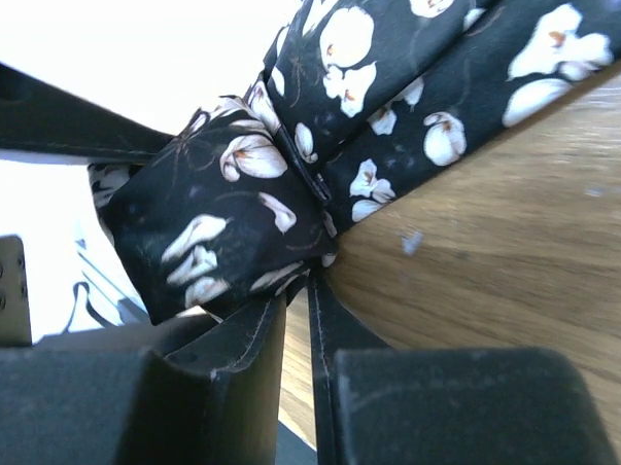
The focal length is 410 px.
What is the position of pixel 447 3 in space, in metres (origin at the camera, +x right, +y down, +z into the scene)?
(0.028, -0.047, 0.081)

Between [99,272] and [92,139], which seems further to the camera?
[99,272]

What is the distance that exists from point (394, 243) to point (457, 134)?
39mm

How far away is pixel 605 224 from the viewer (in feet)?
0.255

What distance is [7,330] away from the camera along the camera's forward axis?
0.130m

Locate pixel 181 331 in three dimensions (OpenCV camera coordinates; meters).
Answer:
(-0.044, 0.034, 0.139)

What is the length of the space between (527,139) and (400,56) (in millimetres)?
33

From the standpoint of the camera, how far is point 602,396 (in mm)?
86

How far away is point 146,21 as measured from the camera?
0.213 m

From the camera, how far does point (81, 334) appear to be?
14.2cm

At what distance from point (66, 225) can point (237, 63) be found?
0.472m

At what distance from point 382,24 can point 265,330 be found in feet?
0.245

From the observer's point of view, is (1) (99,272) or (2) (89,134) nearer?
(2) (89,134)

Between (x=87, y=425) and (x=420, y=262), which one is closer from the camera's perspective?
(x=87, y=425)

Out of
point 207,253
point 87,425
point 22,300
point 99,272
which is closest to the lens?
point 87,425

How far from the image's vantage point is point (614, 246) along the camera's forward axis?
77mm

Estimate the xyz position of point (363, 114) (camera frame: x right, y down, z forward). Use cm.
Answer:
(1.3, -3.0, 10.1)

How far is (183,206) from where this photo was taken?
0.109 meters

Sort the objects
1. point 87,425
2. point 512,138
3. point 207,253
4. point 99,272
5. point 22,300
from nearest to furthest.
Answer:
point 87,425 < point 512,138 < point 207,253 < point 22,300 < point 99,272

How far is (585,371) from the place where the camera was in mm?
87

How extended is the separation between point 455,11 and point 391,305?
0.082 m

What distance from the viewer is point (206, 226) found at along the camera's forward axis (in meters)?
0.107

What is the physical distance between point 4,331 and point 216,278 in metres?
0.079
